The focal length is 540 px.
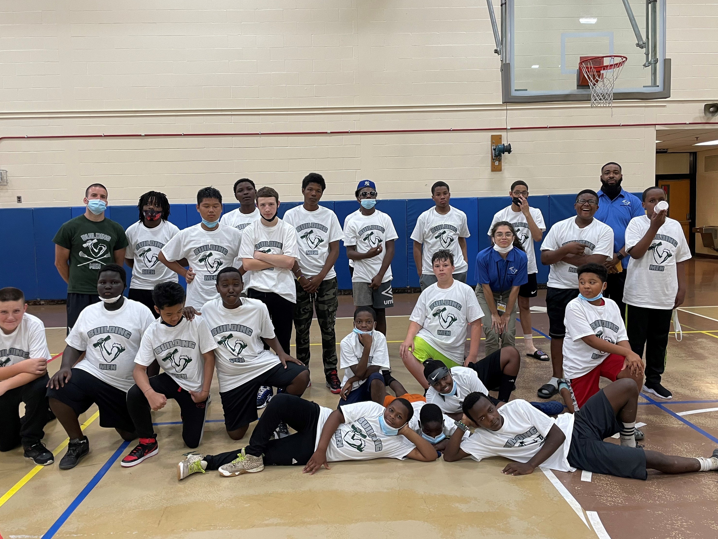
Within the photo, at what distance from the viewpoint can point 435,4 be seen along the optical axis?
1015 centimetres

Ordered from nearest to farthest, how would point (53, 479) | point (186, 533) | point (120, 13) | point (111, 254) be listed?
point (186, 533)
point (53, 479)
point (111, 254)
point (120, 13)

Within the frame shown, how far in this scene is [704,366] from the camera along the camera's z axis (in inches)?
223

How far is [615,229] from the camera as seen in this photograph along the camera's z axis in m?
5.39

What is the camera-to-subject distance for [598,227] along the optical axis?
4.93 meters

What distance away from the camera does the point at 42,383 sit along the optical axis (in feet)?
12.7

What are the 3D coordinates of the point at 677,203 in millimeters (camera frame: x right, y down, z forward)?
(9611, -1985, 16317)

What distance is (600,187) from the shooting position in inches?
421

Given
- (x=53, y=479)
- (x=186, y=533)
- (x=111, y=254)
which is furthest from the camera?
(x=111, y=254)

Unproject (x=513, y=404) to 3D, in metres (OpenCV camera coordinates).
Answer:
(0.99, 0.87, 3.49)

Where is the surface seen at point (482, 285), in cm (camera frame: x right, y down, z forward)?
(120, 16, 523)

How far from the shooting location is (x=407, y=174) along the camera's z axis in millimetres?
10450

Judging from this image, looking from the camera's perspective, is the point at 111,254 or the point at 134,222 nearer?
the point at 111,254

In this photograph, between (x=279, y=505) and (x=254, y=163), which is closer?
(x=279, y=505)

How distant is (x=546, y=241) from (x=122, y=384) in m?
3.87

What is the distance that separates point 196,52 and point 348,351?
8.00 meters

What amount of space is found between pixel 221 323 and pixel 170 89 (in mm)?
7610

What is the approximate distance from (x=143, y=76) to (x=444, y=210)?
23.2 ft

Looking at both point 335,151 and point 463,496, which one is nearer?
point 463,496

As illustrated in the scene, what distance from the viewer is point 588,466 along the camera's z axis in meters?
3.38

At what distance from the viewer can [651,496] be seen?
3115mm

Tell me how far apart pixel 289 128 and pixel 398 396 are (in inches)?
287

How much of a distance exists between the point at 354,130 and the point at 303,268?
230 inches
